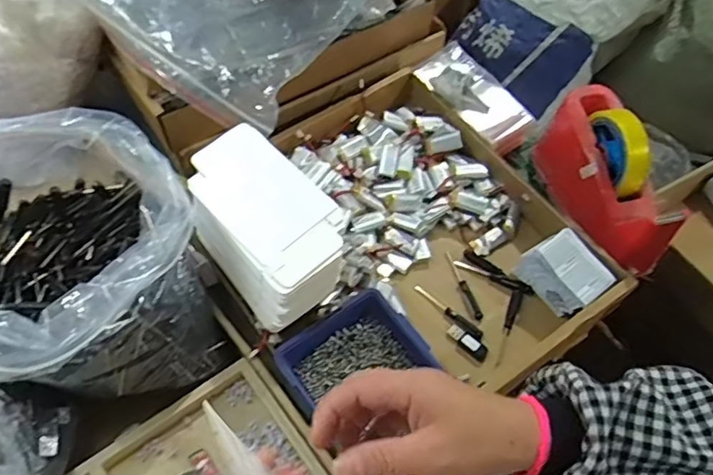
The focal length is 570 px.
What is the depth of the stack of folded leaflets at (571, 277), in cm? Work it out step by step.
Endpoints: (536, 245), (591, 303)
Real span ≈ 8.6 cm
Apparent span = √((591 - 536)² + (303 - 245)²) = 80 px
Distance from the camera = focal length · real span / apparent span = 570 · 8.6 / 80 = 61.3 cm
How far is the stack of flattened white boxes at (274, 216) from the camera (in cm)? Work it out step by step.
Endpoints: (208, 144), (322, 302)
Real span ≈ 19.2 cm
Apparent span = √((322 - 208)² + (302 - 144)²) = 195 px
Distance from the camera = focal length · real span / apparent span = 570 · 19.2 / 195 = 56.1 cm
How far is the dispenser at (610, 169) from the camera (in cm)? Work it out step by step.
Endpoints: (551, 117), (673, 238)
Real span ≈ 18.9 cm
Apparent span = √((673 - 551)² + (238 - 117)²) = 172 px
Distance from the camera = focal length · real span / apparent span = 570 · 18.9 / 172 = 62.6 cm
